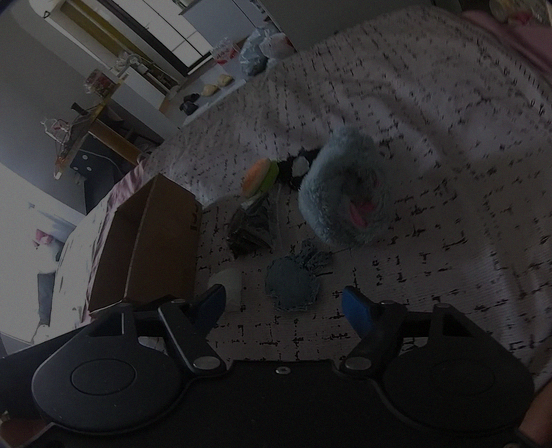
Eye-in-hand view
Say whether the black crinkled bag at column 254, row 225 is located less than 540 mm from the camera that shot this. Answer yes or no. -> Yes.
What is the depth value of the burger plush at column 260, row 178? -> The burger plush at column 260, row 178 sits about 302 mm away.
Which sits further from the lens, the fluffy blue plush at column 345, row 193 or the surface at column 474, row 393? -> The fluffy blue plush at column 345, row 193, I'd say.
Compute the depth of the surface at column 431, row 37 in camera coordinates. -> 276 mm, roughly.
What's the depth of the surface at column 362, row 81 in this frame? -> About 332 mm from the camera.
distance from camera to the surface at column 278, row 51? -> The camera is 1236 mm from the surface at column 278, row 51.
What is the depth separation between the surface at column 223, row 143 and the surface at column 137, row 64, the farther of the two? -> Roughly 1729 mm.
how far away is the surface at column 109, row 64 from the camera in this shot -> It's roughly 2047 mm from the lens.
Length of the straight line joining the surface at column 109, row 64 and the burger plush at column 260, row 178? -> 3266 mm
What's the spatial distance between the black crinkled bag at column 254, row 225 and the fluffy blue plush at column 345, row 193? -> Around 116 mm, point to point.
